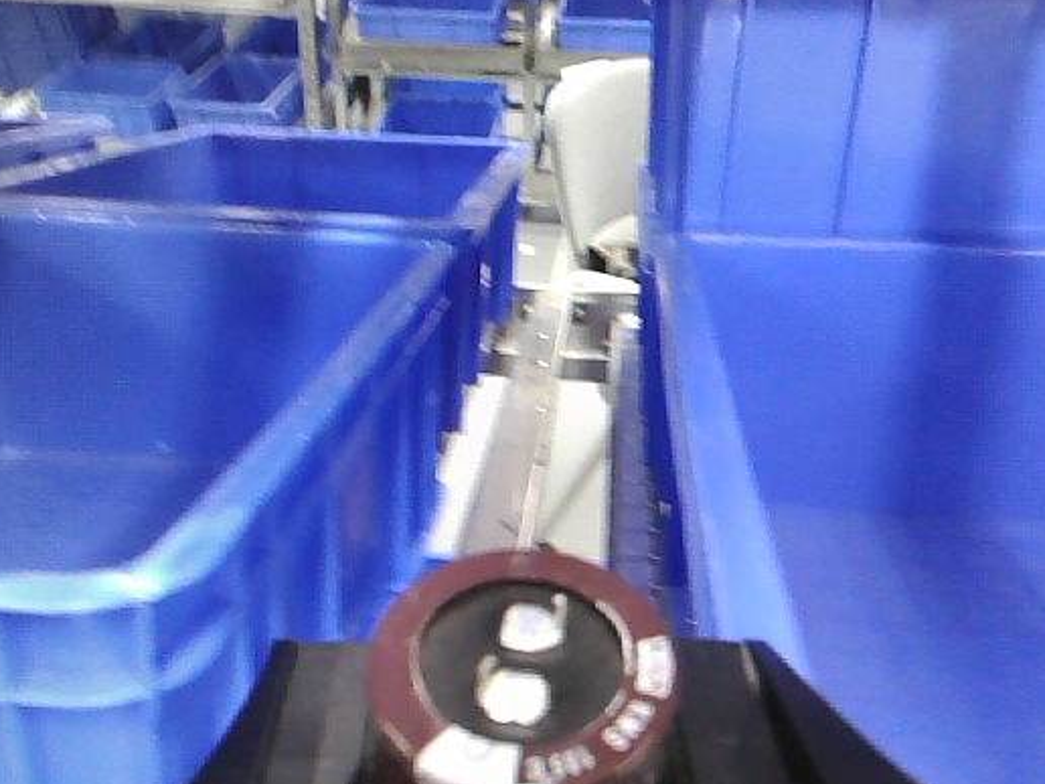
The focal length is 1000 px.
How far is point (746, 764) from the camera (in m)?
0.092
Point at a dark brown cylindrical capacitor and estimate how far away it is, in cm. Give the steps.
Pixel: (521, 667)
Edge pixels: (377, 755), (663, 755)
Span in the image = 663 − 377 = 286 px
True span ≈ 2.5 cm
Distance from the camera = focal length × true span ÷ span in the image = 1000 × 2.5 ÷ 286 = 8.7 cm
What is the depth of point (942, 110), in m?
0.534
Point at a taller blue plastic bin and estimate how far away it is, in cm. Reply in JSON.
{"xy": [908, 225], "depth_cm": 55.7}
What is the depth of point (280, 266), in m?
0.596
